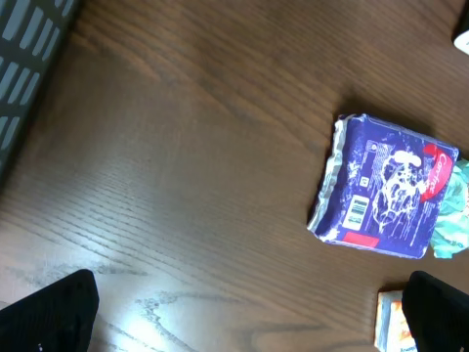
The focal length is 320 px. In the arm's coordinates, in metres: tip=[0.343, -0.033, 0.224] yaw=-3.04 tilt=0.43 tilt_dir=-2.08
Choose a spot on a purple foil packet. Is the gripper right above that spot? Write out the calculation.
Purple foil packet: at (388, 171)
Going straight down, the gripper lands at: (188, 186)
Gap right in the picture ≈ 0.183 m
Gap up in the picture ≈ 0.019 m
Picture right, in the arm's axes = (cos(yaw), sin(yaw)) = (cos(-3.04), sin(-3.04)) = (-0.995, -0.101)
Picture up, in the arm's axes = (-sin(yaw), cos(yaw)) = (0.101, -0.995)
Move = gap right * picture right + gap up * picture up = 0.183 * (-0.995, -0.101) + 0.019 * (0.101, -0.995) = (-0.180, -0.037) m
Goal = tip + move = (0.343, -0.033) + (-0.180, -0.037) = (0.163, -0.070) m
Length of the move = sqrt((-0.180)^2 + (-0.037)^2) = 0.184 m
Lined up (within 0.02 m)? 0.184 >= 0.02, so no
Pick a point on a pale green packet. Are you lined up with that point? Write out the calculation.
Pale green packet: at (462, 211)
Going straight down, the gripper lands at: (188, 186)
Gap right in the picture ≈ 0.295 m
Gap up in the picture ≈ -0.029 m
Picture right, in the arm's axes = (cos(yaw), sin(yaw)) = (cos(-3.04), sin(-3.04)) = (-0.995, -0.101)
Picture up, in the arm's axes = (-sin(yaw), cos(yaw)) = (0.101, -0.995)
Move = gap right * picture right + gap up * picture up = 0.295 * (-0.995, -0.101) + (-0.029) * (0.101, -0.995) = (-0.296, -0.001) m
Goal = tip + move = (0.343, -0.033) + (-0.296, -0.001) = (0.047, -0.034) m
Length of the move = sqrt((-0.296)^2 + (-0.001)^2) = 0.296 m
Lined up (within 0.02 m)? 0.296 >= 0.02, so no
